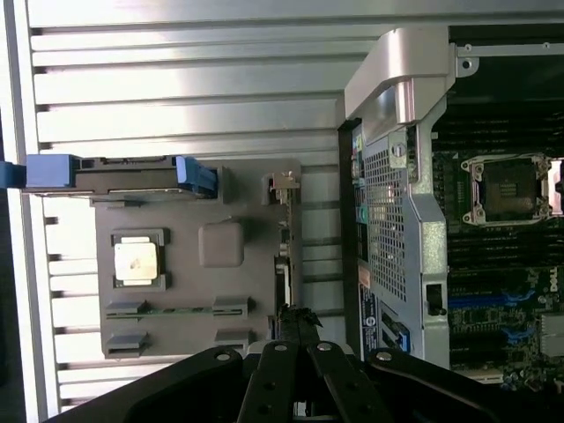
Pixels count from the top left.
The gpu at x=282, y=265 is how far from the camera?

302 mm.

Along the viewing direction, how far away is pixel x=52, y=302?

375 mm.

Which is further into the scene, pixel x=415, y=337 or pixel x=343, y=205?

Pixel x=343, y=205.

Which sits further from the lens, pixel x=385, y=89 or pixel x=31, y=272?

Pixel x=31, y=272.

